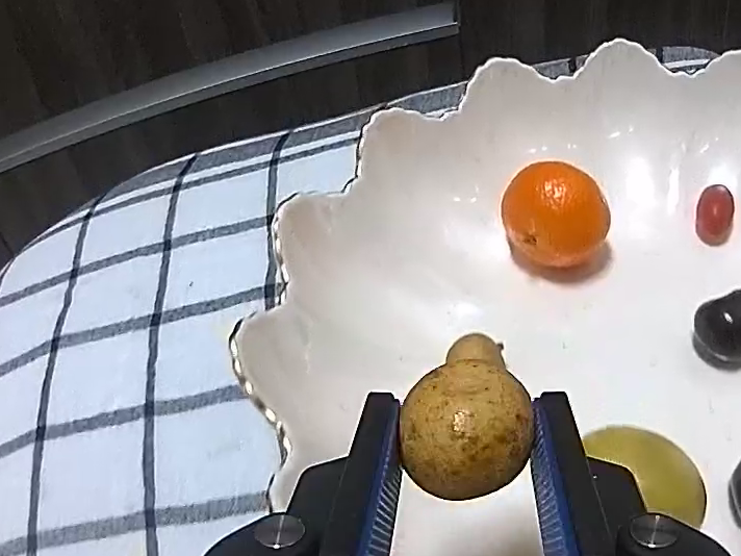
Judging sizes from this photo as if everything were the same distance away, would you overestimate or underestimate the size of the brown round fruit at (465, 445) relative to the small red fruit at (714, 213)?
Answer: overestimate
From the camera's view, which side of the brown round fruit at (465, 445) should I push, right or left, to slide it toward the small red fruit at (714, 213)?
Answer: left
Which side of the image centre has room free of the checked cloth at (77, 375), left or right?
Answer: right
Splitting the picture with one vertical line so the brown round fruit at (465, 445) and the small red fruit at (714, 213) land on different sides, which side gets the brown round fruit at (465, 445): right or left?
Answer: left
